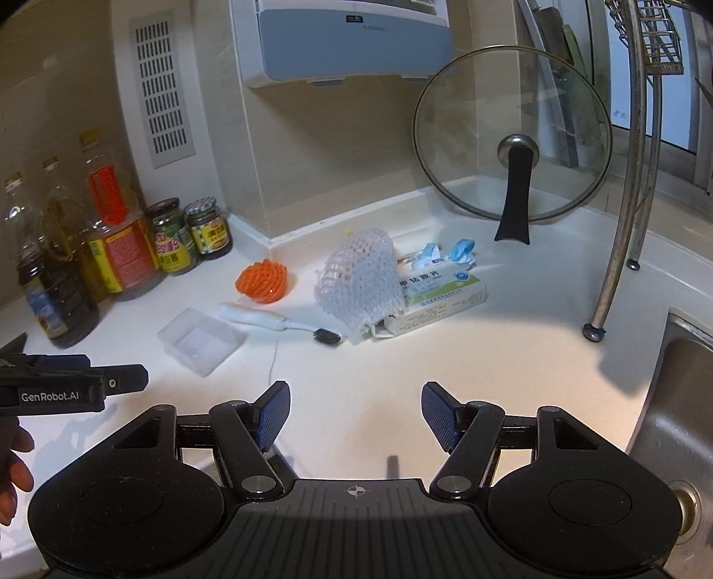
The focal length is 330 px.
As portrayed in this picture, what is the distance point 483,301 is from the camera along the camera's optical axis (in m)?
0.37

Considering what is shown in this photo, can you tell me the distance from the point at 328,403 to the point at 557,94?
2.050 feet

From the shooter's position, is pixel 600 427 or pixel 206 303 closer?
pixel 600 427

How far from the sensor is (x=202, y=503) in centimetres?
4.8

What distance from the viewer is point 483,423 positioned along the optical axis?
8.0 cm

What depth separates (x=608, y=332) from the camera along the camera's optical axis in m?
0.30

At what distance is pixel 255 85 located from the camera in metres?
0.30

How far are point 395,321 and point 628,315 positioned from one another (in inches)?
12.08

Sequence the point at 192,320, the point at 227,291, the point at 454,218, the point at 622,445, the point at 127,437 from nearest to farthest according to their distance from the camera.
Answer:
1. the point at 127,437
2. the point at 622,445
3. the point at 192,320
4. the point at 227,291
5. the point at 454,218

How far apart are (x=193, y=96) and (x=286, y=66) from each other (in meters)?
0.31

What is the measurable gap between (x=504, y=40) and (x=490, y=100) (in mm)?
137

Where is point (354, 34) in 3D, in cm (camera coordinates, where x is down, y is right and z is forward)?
(-31.2, 0.0, 28.3)

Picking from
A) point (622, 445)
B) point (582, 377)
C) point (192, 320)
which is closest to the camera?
point (622, 445)

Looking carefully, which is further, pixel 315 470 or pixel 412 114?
pixel 412 114

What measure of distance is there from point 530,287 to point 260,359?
334 millimetres

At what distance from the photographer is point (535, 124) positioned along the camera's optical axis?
0.49 meters

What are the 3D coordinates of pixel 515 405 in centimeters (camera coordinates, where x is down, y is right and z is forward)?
(8.2, 13.5, 25.0)

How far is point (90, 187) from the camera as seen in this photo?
36.4cm

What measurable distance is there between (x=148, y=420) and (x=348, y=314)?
26.8 cm

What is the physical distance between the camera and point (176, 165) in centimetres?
48.9

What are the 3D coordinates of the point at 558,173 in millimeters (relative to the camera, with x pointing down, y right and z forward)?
(-249, 375, 496)

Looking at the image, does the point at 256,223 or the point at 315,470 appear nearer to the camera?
the point at 315,470

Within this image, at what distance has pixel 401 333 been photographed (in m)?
0.34
